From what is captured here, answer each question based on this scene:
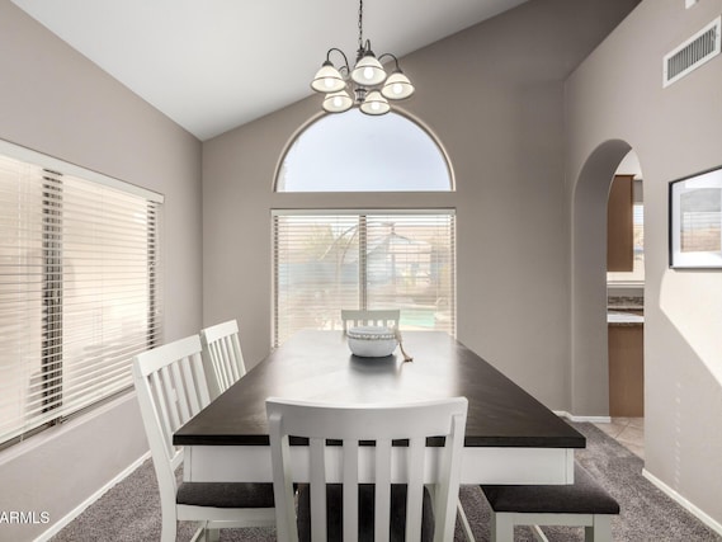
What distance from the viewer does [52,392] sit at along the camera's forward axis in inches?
86.5

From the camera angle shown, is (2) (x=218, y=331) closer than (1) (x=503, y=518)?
No

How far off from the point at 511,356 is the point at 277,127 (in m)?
2.95

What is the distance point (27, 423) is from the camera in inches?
77.4

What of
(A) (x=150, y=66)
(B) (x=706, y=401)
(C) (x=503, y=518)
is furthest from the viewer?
(A) (x=150, y=66)

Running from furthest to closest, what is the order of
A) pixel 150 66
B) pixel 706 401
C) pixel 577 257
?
pixel 577 257 → pixel 150 66 → pixel 706 401

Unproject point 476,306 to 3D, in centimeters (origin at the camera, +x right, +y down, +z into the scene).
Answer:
(103, 32, 378)

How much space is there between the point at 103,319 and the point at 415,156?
2768mm

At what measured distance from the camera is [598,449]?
299 centimetres

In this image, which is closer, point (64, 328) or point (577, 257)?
point (64, 328)

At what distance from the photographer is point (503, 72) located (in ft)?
12.3

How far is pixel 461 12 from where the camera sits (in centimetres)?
345

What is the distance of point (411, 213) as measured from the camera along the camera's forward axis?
12.5ft

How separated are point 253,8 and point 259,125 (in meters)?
1.44

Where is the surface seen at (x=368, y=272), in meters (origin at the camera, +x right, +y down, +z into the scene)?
(0.07, 0.01, 3.90)

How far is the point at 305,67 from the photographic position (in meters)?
3.31

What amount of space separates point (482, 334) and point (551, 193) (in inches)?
54.5

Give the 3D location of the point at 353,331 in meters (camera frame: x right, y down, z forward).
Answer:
(-0.04, 0.30, 2.13)

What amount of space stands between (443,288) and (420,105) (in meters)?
1.66

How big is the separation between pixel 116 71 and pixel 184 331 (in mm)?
1990

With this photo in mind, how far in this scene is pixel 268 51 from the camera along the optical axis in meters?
2.93

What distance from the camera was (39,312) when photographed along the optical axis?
206 cm
